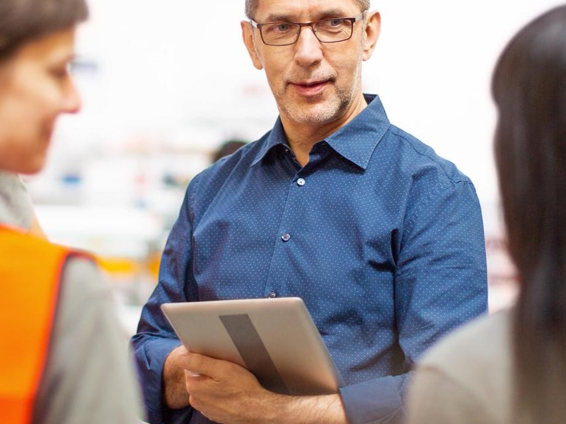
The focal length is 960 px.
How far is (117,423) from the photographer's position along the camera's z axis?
73 cm

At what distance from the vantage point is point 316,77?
1.58m

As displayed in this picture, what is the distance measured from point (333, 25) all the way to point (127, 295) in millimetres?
3748

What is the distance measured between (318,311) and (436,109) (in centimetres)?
375

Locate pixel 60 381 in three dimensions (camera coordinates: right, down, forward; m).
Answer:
(-0.17, 0.13, 0.72)

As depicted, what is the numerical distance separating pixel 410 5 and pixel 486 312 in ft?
13.2

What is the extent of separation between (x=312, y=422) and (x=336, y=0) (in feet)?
2.23

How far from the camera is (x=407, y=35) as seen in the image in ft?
17.2

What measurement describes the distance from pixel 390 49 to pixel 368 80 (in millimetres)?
208

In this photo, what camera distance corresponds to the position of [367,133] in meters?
1.61

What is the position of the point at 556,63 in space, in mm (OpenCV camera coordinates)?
(210, -114, 739)

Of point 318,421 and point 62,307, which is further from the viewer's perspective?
point 318,421

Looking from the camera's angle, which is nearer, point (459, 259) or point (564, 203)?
point (564, 203)

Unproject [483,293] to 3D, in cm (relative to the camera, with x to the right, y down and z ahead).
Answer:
(30, 12, 145)

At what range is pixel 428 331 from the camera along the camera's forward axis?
1394 millimetres

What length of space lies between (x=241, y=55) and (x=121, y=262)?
1.46 metres

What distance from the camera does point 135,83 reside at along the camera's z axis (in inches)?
234

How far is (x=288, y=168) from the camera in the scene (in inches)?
65.3

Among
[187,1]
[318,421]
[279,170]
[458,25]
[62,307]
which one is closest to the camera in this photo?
[62,307]

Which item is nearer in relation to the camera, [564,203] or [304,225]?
[564,203]

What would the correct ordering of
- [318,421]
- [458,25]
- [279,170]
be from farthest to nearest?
[458,25] → [279,170] → [318,421]

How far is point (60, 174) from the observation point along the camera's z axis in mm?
5609

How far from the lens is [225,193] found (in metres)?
1.68
